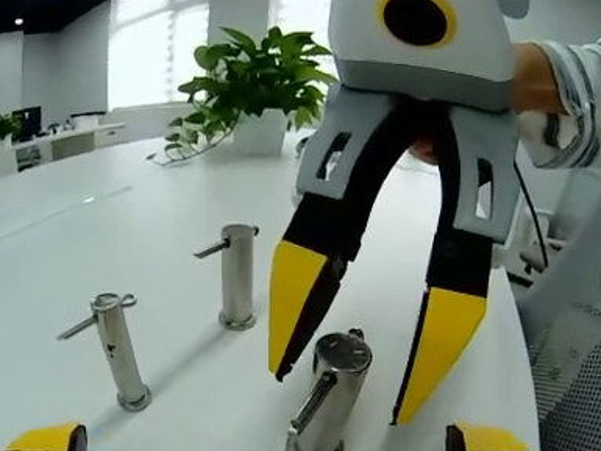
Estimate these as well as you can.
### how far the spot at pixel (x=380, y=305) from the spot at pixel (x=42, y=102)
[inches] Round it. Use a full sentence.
The straight-line distance between the spot at pixel (x=380, y=305) and the spot at pixel (x=42, y=102) is 228 inches.

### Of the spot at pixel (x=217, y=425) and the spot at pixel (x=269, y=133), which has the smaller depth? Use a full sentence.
In the depth comparison of the spot at pixel (x=217, y=425) and the spot at pixel (x=269, y=133), the closer one is the spot at pixel (x=217, y=425).

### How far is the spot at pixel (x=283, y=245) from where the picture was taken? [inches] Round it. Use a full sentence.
The photo places the spot at pixel (x=283, y=245) at a depth of 5 inches.

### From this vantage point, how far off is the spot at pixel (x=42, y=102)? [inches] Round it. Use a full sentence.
Measured from the camera, the spot at pixel (x=42, y=102) is 150 inches away.

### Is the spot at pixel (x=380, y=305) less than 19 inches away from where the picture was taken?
Yes

